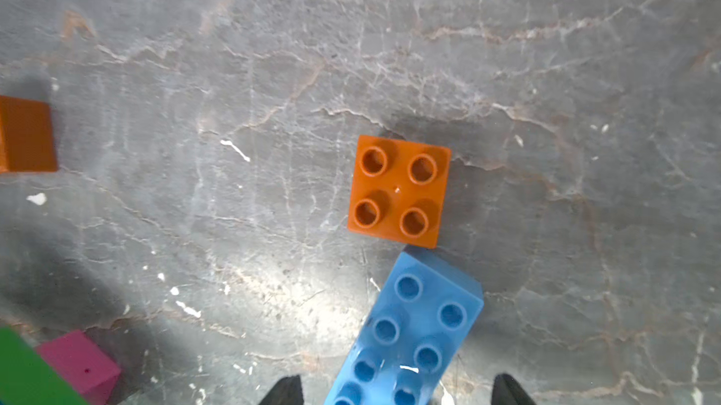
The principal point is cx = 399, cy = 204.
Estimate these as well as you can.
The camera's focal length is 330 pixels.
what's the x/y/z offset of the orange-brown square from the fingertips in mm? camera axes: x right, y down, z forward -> (1, -54, 16)
